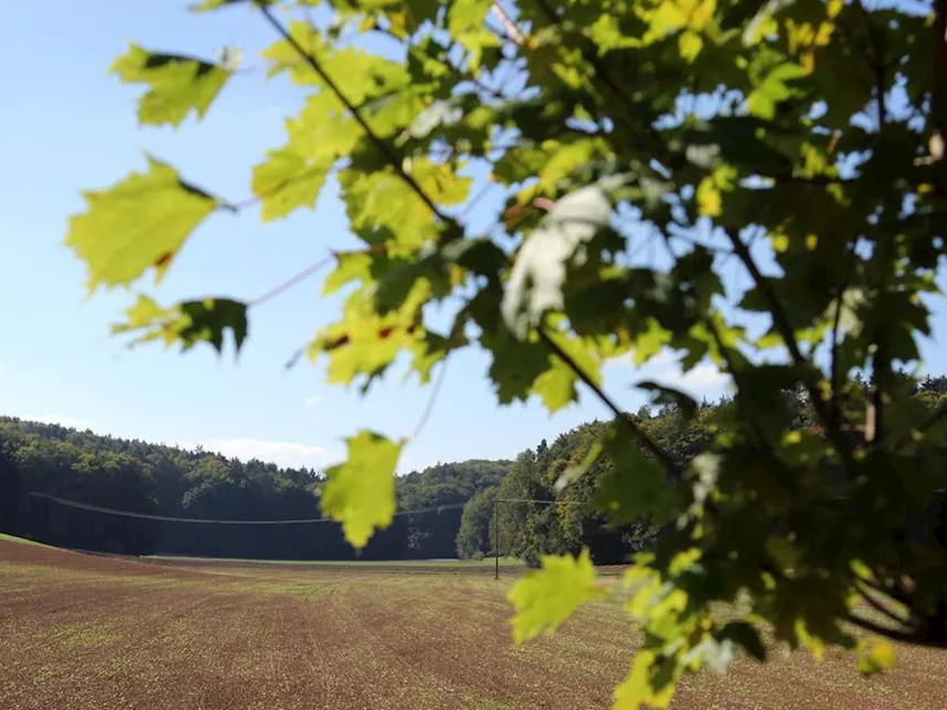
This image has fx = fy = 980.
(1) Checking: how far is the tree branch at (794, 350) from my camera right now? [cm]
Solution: ~101.1 centimetres
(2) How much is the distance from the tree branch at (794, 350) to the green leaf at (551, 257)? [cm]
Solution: ~28.3 centimetres
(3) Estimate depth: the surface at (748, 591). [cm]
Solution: ~99.4 centimetres
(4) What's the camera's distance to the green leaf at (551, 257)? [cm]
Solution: ~94.7 centimetres
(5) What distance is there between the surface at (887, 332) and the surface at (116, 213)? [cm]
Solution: ~80.5 centimetres
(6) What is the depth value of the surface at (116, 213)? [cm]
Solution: ~98.1 centimetres
